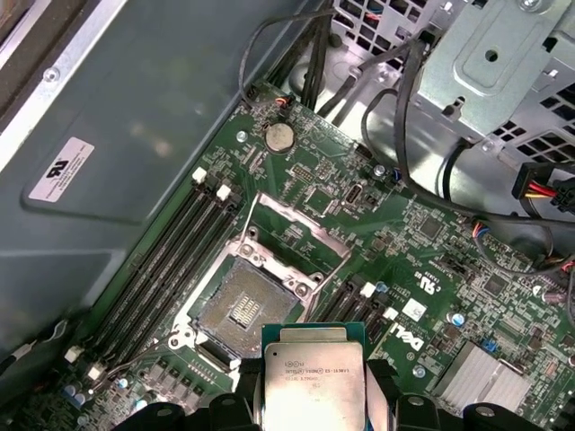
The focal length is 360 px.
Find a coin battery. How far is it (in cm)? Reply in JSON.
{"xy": [280, 136], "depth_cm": 25.0}
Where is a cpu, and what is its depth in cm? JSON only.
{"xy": [314, 378], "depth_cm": 15.0}
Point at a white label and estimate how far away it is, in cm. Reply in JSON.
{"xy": [62, 170], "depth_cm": 14.6}
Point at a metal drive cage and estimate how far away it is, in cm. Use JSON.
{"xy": [503, 63], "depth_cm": 16.7}
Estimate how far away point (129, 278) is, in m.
0.250
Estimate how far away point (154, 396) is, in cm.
24.6
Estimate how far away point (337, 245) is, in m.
0.249
